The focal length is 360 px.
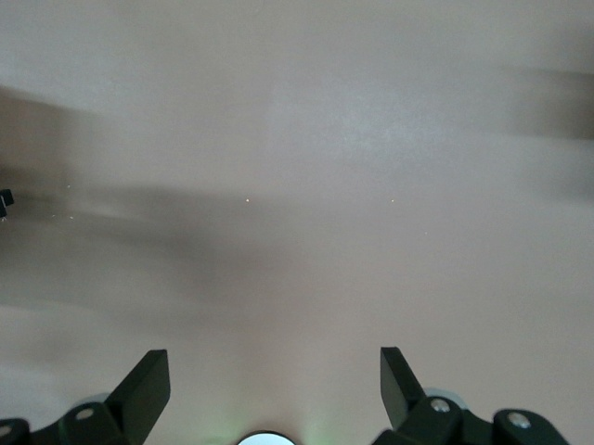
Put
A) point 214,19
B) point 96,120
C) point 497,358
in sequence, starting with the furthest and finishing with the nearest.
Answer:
point 497,358
point 96,120
point 214,19

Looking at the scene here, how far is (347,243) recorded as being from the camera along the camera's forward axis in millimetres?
627

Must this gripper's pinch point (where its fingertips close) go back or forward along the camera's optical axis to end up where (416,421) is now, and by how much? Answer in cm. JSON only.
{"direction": "back", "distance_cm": 6.4}

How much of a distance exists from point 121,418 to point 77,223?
627 mm

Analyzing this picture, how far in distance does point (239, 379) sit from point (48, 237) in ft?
1.44

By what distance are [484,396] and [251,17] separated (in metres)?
0.79

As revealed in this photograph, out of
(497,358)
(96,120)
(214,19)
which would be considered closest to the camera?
(214,19)

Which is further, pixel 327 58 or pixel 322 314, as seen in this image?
pixel 322 314

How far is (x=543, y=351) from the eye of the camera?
25.86 inches

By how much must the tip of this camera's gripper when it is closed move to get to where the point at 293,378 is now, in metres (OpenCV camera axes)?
(0.000, 0.237, 0.522)

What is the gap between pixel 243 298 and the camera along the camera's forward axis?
655 millimetres

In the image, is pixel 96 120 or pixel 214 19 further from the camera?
pixel 96 120

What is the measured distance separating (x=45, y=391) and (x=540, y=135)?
1028 millimetres

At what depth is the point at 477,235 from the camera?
2.025 feet

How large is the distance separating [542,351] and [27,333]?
0.97 metres

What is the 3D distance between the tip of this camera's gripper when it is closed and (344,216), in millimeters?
469

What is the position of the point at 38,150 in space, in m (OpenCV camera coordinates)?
(-0.448, -0.126, 0.611)

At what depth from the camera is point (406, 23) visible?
553 mm

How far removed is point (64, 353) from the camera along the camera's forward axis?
69.1 centimetres

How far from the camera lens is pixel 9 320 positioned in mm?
680

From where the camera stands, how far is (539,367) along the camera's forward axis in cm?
66.3

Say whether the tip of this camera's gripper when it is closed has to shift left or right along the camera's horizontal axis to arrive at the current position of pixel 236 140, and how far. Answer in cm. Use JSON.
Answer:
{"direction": "left", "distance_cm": 9.4}

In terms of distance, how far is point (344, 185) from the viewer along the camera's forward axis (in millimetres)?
607

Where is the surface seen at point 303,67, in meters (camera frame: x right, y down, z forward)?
(0.006, -0.250, 0.571)

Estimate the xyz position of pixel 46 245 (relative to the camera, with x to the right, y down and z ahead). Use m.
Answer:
(-0.458, 0.039, 0.646)

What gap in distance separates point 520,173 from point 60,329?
2.878ft

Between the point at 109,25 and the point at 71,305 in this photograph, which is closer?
the point at 109,25
